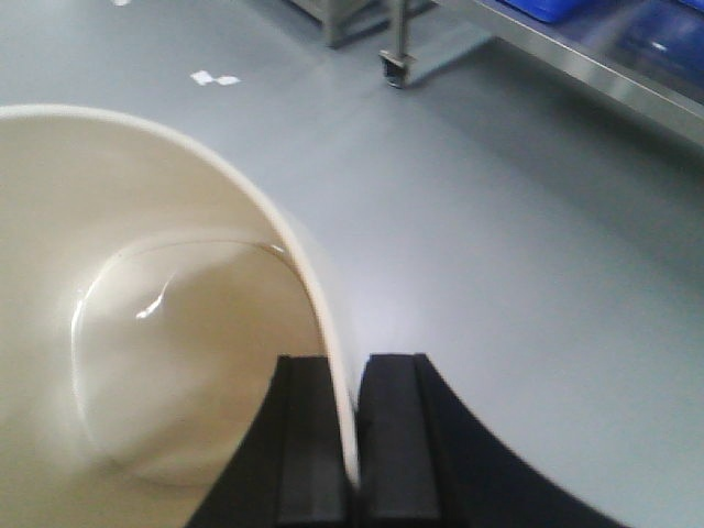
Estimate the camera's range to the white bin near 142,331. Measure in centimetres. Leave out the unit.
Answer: 18.2
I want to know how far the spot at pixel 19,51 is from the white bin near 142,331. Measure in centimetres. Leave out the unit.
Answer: 235.9
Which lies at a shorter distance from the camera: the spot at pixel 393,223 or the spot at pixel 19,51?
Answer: spot at pixel 393,223
